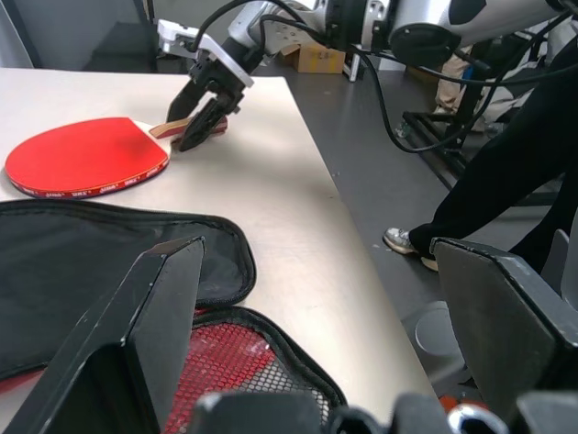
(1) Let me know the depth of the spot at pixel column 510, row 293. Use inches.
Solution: Looks like 2.7 in.
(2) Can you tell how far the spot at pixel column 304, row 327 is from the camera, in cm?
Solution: Approximately 26.2 cm.
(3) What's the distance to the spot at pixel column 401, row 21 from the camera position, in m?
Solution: It's 0.318 m away.
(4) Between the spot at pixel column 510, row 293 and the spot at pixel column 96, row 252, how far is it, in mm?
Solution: About 302 mm apart.
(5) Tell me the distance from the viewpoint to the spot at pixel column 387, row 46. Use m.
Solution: Its depth is about 0.349 m.
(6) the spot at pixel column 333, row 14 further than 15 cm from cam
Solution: yes
